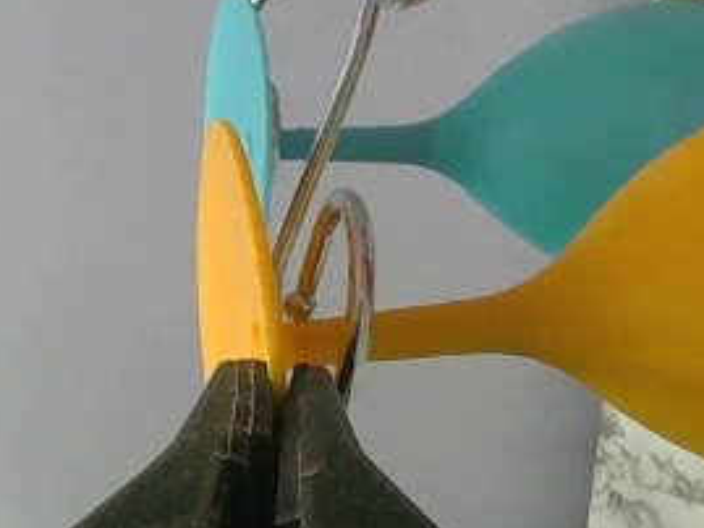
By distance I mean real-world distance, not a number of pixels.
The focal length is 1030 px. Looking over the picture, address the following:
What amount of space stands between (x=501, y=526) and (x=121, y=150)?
435 millimetres

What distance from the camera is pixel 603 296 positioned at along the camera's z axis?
0.557ft

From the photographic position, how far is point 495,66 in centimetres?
79.7

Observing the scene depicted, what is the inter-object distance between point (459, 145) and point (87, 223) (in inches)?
21.27

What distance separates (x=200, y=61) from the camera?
755mm

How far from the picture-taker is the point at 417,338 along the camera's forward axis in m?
0.166

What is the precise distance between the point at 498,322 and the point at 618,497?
643 millimetres

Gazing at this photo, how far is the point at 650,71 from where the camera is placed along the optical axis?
0.853ft

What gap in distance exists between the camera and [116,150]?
0.754 metres

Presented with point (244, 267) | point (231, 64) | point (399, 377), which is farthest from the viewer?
point (399, 377)

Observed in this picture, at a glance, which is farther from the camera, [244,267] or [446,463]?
[446,463]

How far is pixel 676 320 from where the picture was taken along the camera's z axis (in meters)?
0.165

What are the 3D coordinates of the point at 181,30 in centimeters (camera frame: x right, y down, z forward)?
(-12.5, -17.2, 74.9)

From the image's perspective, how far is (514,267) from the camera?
825 millimetres

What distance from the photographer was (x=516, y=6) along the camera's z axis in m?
0.793

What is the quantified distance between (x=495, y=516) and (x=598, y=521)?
92mm

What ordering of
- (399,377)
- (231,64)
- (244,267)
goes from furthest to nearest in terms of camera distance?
(399,377) → (231,64) → (244,267)

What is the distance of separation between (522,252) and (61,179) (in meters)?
0.361

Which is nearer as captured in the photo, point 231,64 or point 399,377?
point 231,64

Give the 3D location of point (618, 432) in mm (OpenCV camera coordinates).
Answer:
(199, 126, 773)

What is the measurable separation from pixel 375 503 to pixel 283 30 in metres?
0.703

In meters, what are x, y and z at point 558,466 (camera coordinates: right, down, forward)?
(0.171, 0.168, 0.859)

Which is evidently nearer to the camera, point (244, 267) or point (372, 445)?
point (244, 267)
